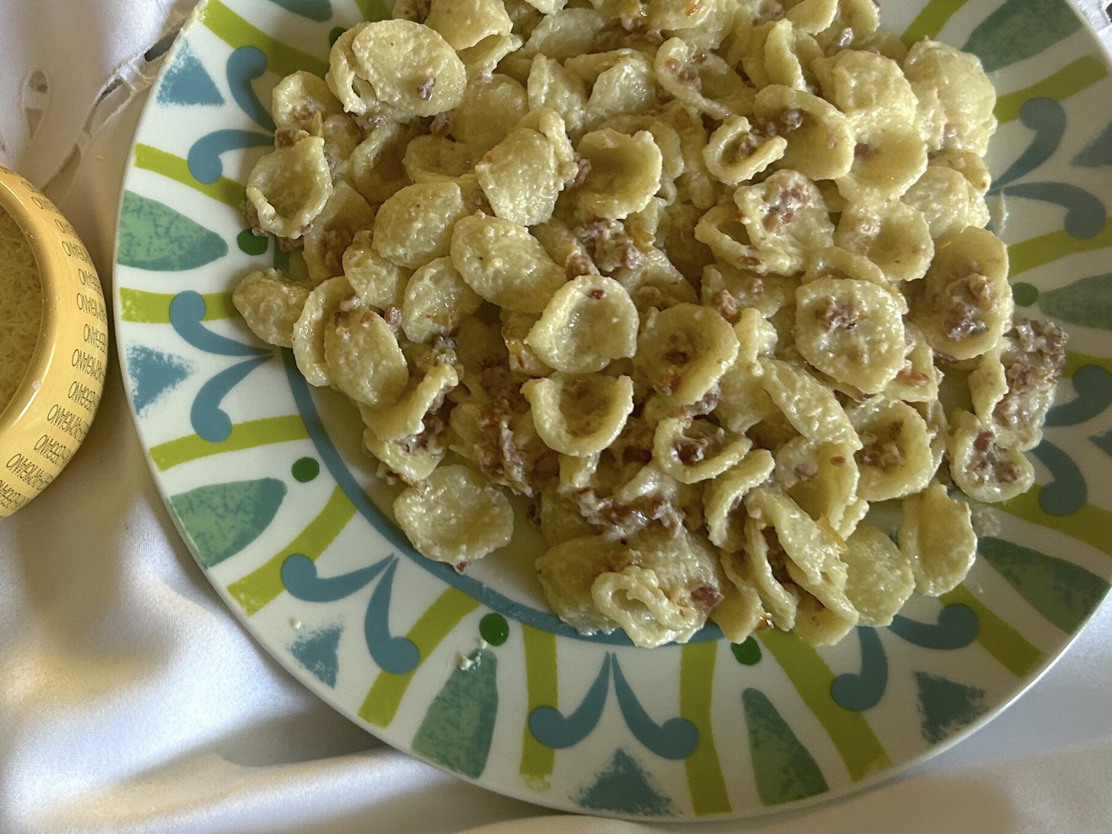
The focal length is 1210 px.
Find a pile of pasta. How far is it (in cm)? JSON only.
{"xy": [656, 273], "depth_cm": 30.8}
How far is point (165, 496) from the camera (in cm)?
30.3
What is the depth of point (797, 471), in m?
0.300
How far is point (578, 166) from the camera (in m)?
0.307
